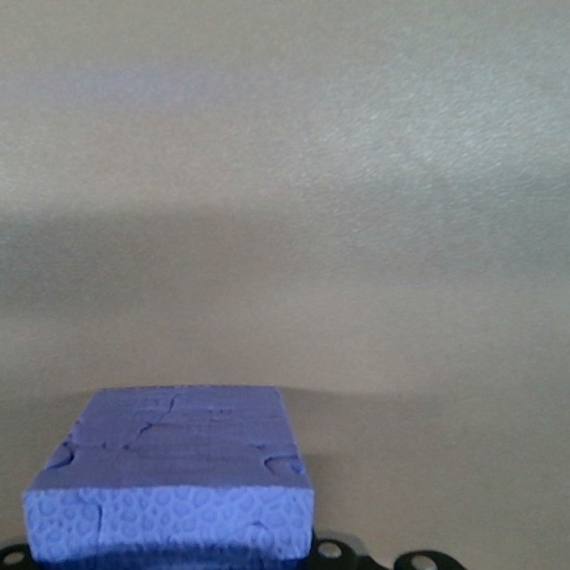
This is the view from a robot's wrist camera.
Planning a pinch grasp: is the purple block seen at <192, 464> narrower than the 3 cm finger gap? no
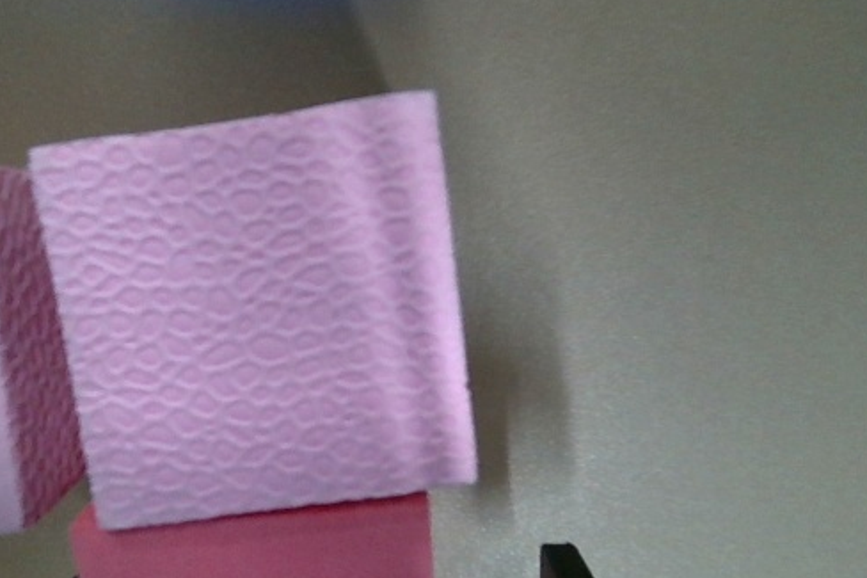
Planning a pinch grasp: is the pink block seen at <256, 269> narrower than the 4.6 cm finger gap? no
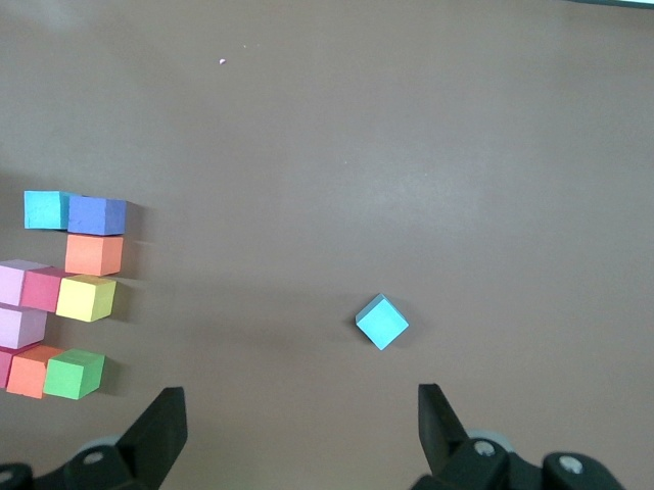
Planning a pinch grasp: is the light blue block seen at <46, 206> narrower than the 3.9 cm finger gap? no
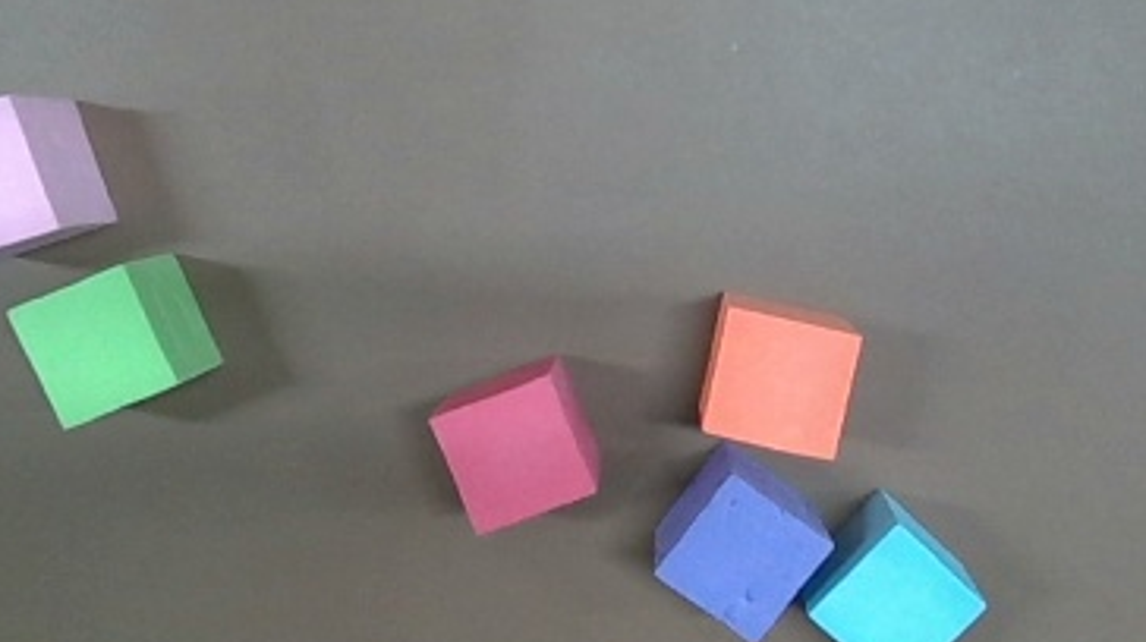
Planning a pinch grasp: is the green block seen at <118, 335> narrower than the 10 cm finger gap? yes
